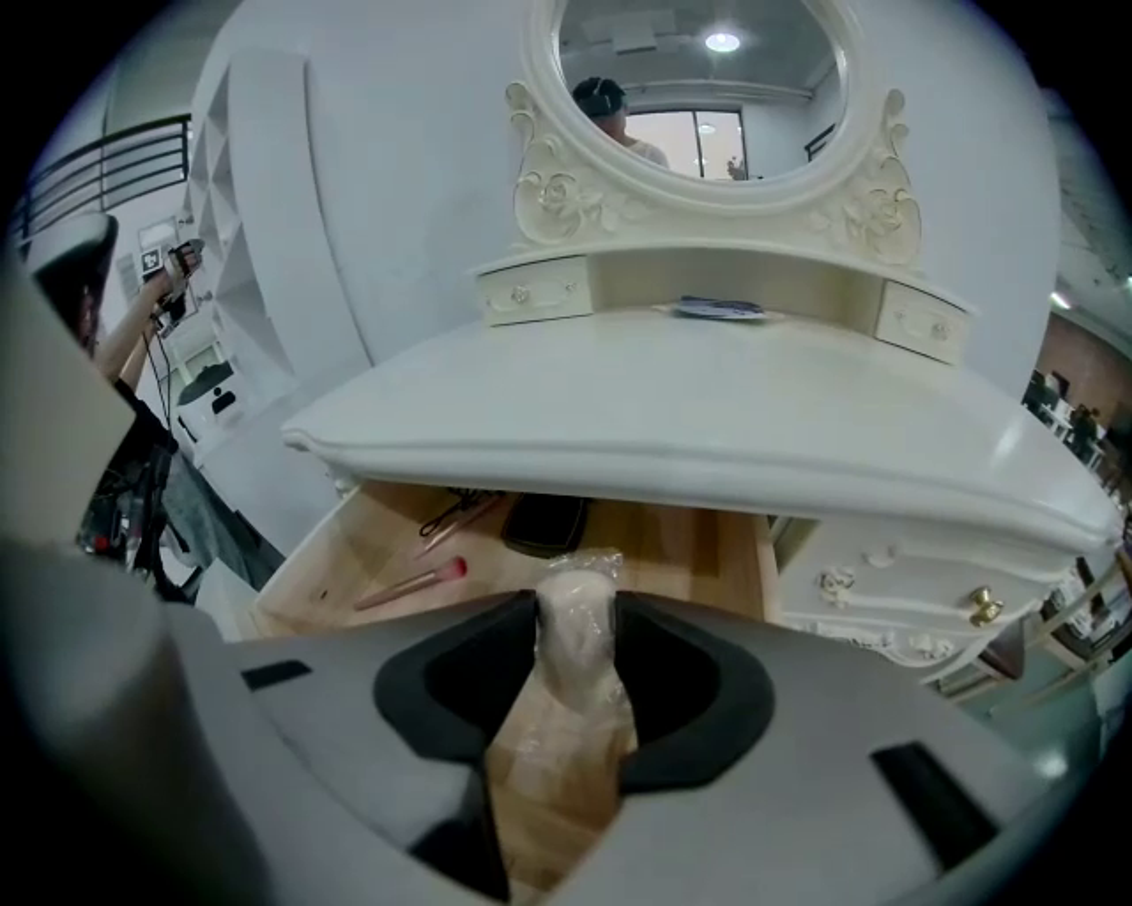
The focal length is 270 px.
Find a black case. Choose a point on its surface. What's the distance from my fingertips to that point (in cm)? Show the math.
Where the fingertips would meet: pixel (552, 587), depth ≈ 10.7 cm
Black case: pixel (545, 522), depth ≈ 23.7 cm
Forward = object depth - fingertip depth = 23.7 - 10.7 = 13.0 cm
Right of the fingertips ≈ -1.4 cm
Down from the fingertips ≈ 0.2 cm
Distance = √(forward² + right² + down²) = √(13.0² + (-1.4)² + 0.2²) = 13.1 cm
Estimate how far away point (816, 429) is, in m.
0.094
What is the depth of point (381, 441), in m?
0.137
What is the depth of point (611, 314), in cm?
33.4
